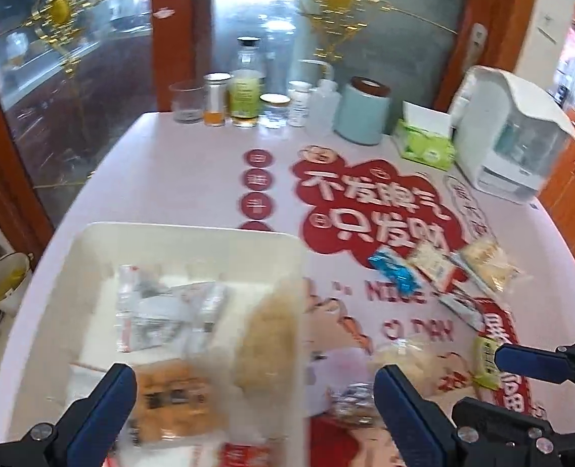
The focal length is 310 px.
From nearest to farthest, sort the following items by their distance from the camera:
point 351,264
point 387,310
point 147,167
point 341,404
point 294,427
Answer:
point 294,427 < point 341,404 < point 387,310 < point 351,264 < point 147,167

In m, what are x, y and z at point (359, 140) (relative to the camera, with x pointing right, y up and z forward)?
(0.161, 0.208, 0.656)

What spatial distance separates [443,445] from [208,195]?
1.508 ft

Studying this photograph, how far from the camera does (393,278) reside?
400 millimetres

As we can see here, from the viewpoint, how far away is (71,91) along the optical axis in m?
0.634

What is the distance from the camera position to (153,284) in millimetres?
294

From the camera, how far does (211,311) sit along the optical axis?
0.987 feet

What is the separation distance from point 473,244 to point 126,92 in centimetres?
83.7

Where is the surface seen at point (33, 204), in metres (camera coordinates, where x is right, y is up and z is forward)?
(-0.928, 0.153, 0.871)

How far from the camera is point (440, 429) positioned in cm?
6.7

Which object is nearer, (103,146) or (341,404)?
(341,404)

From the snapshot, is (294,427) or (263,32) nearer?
(294,427)

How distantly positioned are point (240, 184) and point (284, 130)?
226 millimetres

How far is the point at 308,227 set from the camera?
455mm

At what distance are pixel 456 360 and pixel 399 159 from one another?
0.457 meters

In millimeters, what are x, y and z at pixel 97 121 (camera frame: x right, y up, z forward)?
(-511, 337, 713)

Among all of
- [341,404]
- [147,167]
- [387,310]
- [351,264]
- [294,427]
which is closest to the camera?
[294,427]

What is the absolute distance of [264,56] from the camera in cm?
62.7

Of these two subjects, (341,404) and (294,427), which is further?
(341,404)

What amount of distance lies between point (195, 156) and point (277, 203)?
7.56 inches

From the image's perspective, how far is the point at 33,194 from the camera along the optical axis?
841 millimetres

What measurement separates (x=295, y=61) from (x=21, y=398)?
0.754 metres

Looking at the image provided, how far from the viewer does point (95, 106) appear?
2.234ft
